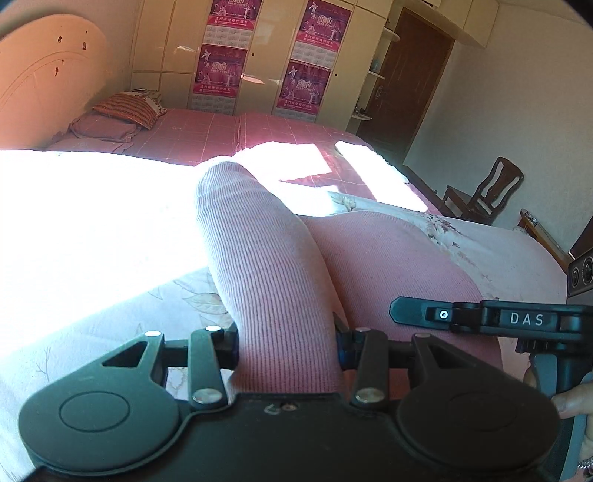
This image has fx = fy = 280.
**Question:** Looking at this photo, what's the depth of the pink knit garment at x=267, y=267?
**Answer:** The camera is separated from the pink knit garment at x=267, y=267 by 0.127 metres.

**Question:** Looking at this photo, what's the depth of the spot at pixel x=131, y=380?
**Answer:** The camera is separated from the spot at pixel x=131, y=380 by 0.061 metres.

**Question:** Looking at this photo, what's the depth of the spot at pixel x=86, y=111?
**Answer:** The camera is separated from the spot at pixel x=86, y=111 by 1.079 metres.

